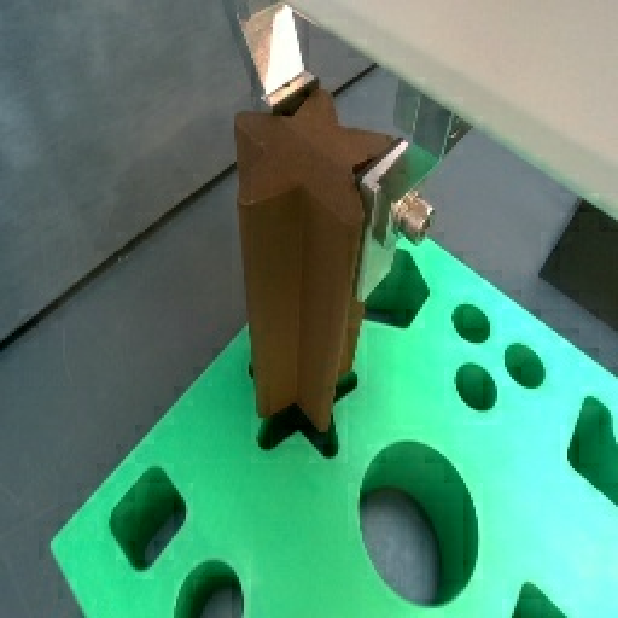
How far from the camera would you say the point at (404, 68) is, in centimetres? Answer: ~8.0 cm.
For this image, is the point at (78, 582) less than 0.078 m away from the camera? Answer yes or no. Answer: No.
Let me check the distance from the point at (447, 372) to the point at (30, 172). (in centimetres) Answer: ~28.3 cm.
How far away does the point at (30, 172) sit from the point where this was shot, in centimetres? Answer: ~25.3 cm.
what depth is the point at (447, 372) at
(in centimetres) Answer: ~19.9 cm.
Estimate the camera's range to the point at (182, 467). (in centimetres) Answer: ~17.1 cm.
